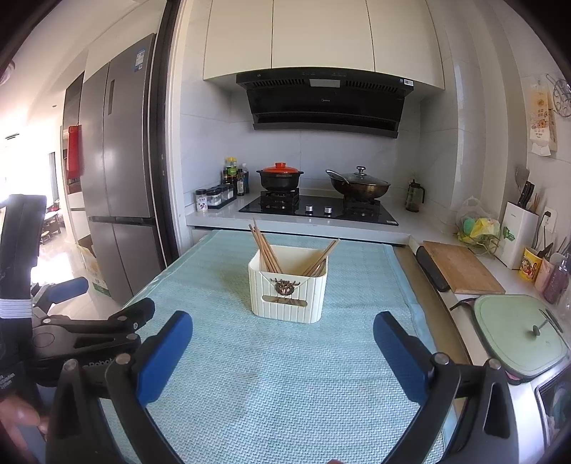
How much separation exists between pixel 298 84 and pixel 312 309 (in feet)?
3.558

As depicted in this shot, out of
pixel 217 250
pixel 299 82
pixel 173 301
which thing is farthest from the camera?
pixel 299 82

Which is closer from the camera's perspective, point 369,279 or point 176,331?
point 176,331

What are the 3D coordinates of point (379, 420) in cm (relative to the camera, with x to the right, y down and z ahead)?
(15.4, 27.4, 24.1)

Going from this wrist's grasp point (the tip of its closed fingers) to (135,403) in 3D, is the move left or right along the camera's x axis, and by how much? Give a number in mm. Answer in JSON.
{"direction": "left", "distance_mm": 51}

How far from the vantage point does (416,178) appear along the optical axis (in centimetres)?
115.8

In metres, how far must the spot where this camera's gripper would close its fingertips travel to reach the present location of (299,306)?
0.329

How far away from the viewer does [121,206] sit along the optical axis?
996 mm

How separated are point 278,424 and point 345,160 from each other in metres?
1.352

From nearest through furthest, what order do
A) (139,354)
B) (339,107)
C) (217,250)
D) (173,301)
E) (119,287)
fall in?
(139,354) → (173,301) → (217,250) → (339,107) → (119,287)

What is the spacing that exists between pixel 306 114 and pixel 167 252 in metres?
1.066

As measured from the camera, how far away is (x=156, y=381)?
0.069m

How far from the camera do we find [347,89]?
0.902 m

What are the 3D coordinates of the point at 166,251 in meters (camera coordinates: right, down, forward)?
(-0.591, 0.020, 1.011)

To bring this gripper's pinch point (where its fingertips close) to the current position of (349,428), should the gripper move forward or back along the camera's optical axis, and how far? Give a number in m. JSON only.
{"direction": "forward", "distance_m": 0.106}

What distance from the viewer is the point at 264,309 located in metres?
0.468

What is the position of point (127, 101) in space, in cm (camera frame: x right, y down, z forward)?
(-80.2, -75.7, 73.0)

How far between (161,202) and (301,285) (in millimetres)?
816

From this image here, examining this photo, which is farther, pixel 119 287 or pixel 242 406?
pixel 119 287

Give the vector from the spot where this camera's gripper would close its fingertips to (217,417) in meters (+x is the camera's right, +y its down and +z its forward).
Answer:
(-0.101, 0.227, 0.124)

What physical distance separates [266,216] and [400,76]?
3.122 feet

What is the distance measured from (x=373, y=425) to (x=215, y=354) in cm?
31.3

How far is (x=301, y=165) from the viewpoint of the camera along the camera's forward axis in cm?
133.0

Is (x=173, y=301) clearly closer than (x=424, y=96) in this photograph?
Yes

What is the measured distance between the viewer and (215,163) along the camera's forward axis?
3.905ft

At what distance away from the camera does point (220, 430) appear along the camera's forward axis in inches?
9.05

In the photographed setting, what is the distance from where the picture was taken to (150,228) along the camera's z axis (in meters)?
0.992
